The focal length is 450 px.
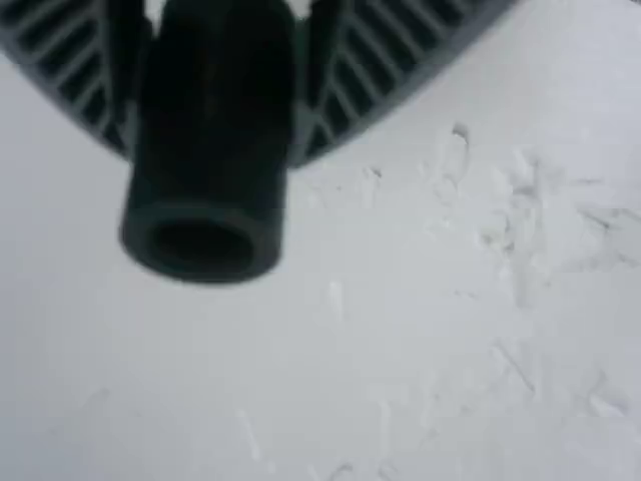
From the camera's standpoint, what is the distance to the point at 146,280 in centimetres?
20.1

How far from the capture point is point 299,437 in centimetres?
21.9

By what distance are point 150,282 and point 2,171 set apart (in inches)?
2.98

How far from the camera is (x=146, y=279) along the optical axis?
0.660ft

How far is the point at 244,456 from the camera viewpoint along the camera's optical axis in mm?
218

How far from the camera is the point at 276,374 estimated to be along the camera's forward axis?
21.3cm

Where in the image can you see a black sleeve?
[205,150]

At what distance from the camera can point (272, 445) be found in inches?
8.61

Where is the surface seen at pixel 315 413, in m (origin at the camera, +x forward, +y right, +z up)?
(0.218, -0.007, -0.083)

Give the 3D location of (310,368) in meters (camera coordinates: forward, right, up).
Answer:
(0.214, -0.010, -0.060)

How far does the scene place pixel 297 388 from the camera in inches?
8.47

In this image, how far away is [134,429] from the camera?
8.33 inches
